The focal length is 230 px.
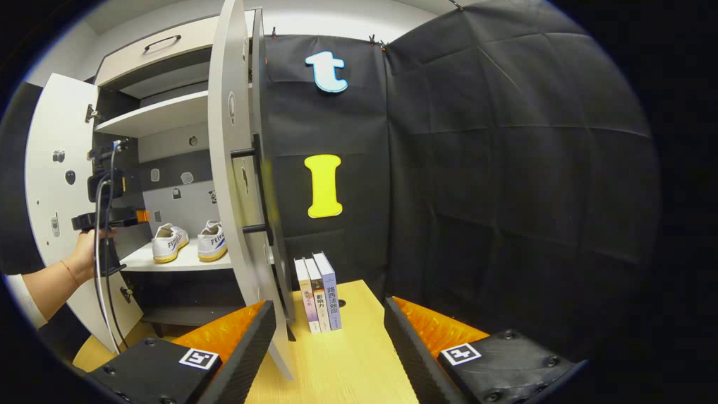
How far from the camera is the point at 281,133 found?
0.915 meters

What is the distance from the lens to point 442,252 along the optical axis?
91.5 cm

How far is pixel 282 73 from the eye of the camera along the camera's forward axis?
86.0 cm

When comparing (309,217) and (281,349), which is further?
(309,217)

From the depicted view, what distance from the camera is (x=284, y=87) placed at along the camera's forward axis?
880 mm

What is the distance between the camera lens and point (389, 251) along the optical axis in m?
1.241

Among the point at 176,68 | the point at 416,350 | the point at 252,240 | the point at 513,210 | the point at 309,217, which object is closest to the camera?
the point at 416,350

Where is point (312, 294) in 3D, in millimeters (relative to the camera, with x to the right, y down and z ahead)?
(-126, 301, 585)

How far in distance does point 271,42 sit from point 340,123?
62.6 cm

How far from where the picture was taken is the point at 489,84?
58.1 centimetres

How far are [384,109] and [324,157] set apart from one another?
1.468 ft

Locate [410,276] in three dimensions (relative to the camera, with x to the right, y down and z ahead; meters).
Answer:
(0.278, 0.437, 1.109)

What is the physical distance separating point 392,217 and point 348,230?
25.1cm

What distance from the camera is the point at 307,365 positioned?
0.466 metres

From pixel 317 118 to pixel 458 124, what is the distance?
24.40 inches

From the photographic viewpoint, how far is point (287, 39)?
83.1cm

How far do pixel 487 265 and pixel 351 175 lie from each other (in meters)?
0.760

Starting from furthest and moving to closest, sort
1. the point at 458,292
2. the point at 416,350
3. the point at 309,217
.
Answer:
1. the point at 309,217
2. the point at 458,292
3. the point at 416,350

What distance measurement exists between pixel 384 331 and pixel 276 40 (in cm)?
149.4

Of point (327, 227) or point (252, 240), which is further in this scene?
point (327, 227)

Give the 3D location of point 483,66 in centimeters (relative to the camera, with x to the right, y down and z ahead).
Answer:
(46.6, -52.9, 57.2)

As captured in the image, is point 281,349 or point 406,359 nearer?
point 406,359

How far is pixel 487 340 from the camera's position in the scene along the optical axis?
7.0 cm
